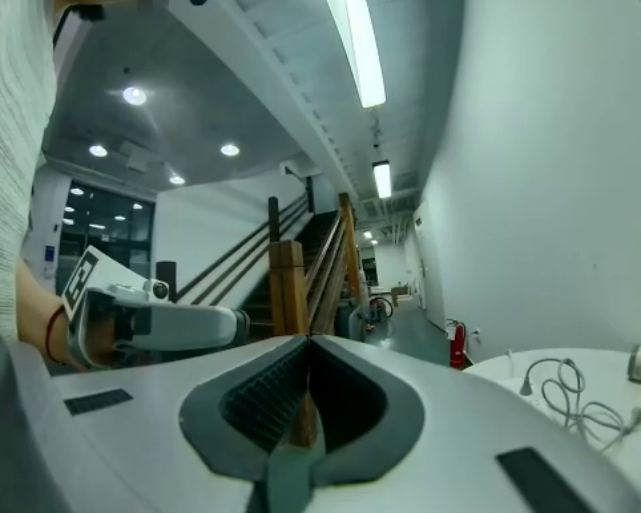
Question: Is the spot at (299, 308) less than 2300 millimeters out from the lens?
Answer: Yes.

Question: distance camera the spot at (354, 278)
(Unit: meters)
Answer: Roughly 2.75 meters.

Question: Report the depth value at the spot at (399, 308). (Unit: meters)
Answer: Roughly 3.86 meters.

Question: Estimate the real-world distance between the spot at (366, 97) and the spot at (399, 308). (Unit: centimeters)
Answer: Roughly 371 centimeters.

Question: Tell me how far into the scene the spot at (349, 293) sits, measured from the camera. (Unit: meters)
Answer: Roughly 2.77 meters.

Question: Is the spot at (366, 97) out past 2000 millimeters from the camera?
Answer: No.

